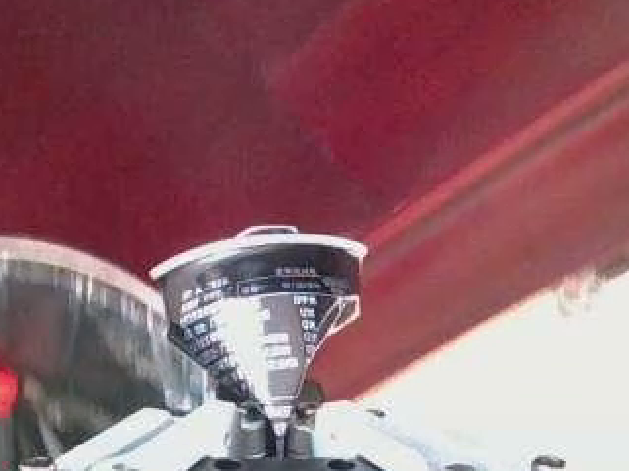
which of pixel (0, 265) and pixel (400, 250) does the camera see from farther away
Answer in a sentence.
Pixel (400, 250) is deeper.
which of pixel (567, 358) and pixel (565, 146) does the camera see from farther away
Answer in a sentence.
Pixel (567, 358) is deeper.
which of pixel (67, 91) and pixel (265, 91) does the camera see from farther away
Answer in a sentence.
Pixel (265, 91) is deeper.
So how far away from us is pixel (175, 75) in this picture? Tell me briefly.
0.710 m or so.
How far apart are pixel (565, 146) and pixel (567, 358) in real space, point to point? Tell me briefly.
approx 0.805 m
